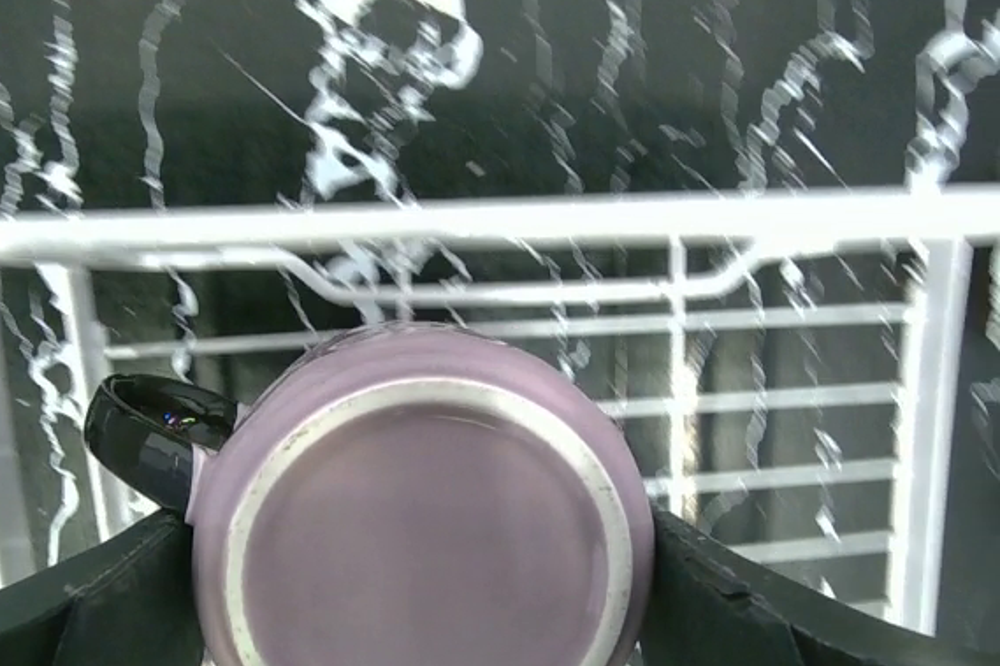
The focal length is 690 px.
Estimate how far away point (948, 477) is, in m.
0.285
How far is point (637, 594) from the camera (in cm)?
12.0
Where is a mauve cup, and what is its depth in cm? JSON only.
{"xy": [420, 519], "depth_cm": 11.2}
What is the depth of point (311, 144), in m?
0.228
